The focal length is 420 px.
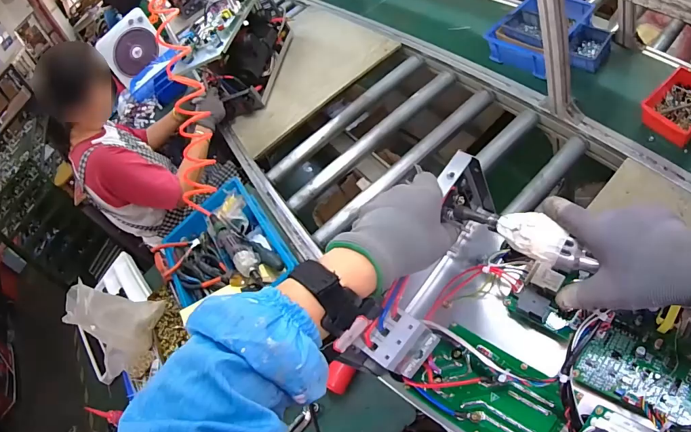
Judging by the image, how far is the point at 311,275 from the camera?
30.9cm

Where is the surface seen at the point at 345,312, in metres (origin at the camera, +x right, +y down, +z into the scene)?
(-0.001, 0.073, 0.310)

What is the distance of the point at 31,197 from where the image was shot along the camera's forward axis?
2150mm

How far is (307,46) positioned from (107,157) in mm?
896

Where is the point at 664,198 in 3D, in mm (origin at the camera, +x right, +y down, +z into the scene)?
(640, -11, 664)

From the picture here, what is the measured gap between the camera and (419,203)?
0.363m

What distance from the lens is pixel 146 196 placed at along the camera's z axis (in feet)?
3.831

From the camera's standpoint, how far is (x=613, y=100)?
851 mm

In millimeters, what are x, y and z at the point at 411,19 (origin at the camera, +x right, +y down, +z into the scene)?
(227, -707, 1375)

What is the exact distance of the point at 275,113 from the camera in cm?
136.2

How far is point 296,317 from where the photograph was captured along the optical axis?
284mm

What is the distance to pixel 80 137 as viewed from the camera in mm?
1060

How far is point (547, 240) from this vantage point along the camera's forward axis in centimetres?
33.8
